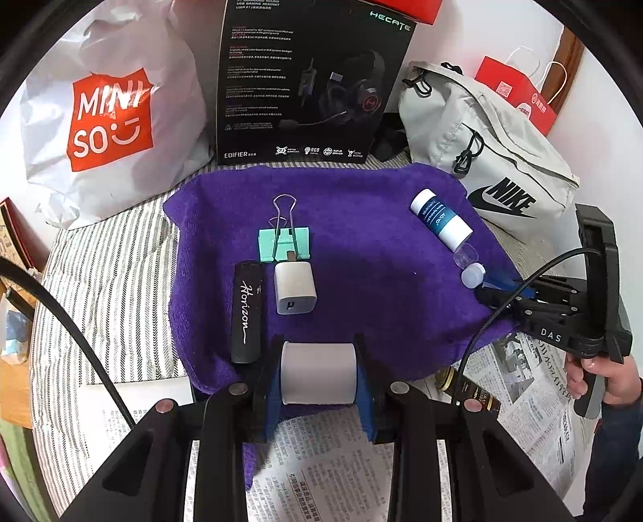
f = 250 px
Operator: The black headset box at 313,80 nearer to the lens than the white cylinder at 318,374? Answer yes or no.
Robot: No.
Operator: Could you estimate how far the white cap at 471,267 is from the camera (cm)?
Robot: 22.7 cm.
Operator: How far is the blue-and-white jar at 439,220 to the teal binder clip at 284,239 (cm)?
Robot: 17.5 cm.
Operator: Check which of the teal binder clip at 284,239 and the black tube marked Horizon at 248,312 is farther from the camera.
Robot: The teal binder clip.
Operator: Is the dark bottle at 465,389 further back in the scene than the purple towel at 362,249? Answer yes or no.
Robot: No.
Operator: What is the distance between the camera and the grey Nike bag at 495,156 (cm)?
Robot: 24.9 cm.
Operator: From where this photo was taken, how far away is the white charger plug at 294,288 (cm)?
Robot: 16.3 cm.
